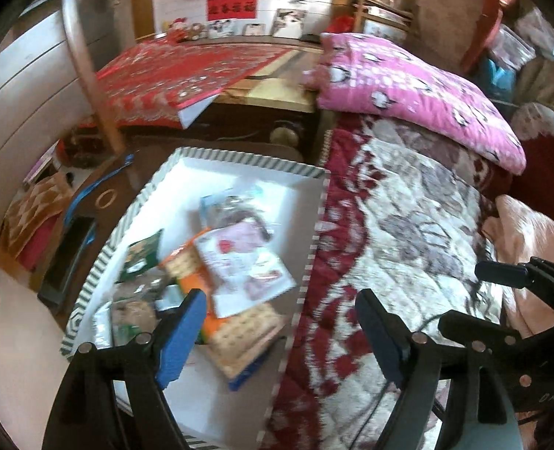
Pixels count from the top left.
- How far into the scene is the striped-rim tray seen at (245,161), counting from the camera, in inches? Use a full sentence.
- The depth of the striped-rim tray seen at (245,161) is 11.9in.
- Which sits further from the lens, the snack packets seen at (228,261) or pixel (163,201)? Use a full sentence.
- Between pixel (163,201) and the snack packets seen at (228,261), the one lying at greater depth is pixel (163,201).
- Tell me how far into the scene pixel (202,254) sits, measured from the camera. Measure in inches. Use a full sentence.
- The depth of pixel (202,254) is 7.2in.
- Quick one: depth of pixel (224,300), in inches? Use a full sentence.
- The distance from the camera to pixel (224,300) is 6.5in.
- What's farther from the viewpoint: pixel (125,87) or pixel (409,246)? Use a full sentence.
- Between pixel (125,87) and pixel (409,246), the object deeper in the scene is pixel (125,87).
